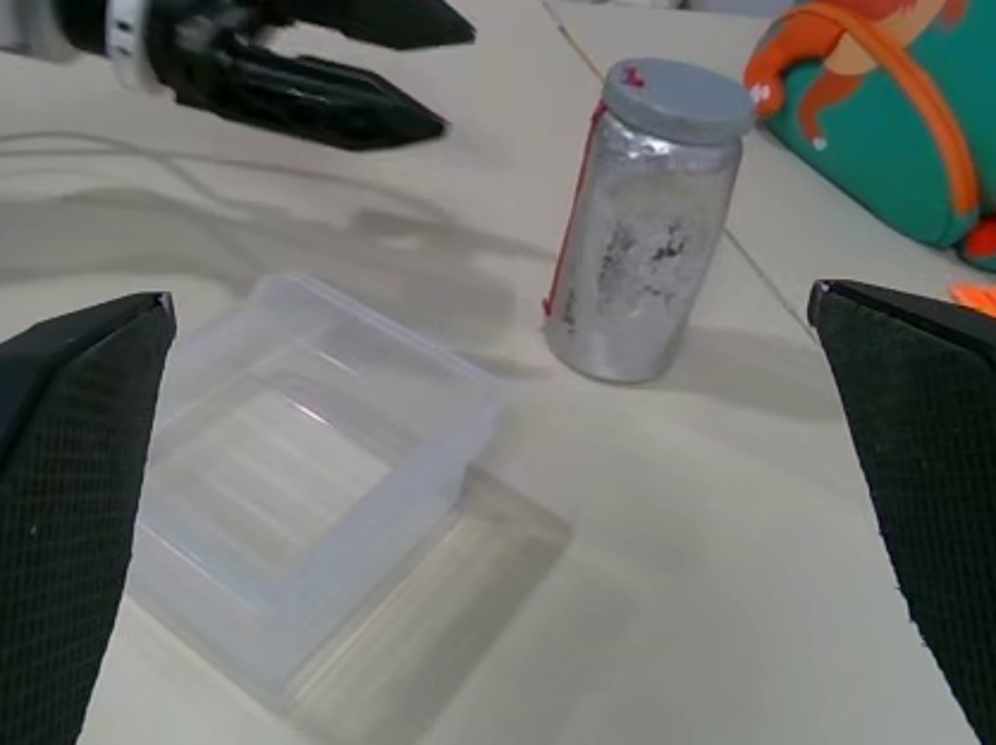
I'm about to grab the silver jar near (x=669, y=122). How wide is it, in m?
About 0.054 m
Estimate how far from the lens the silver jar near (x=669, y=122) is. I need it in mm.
About 312 mm
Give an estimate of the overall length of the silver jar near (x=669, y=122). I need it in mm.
About 122 mm
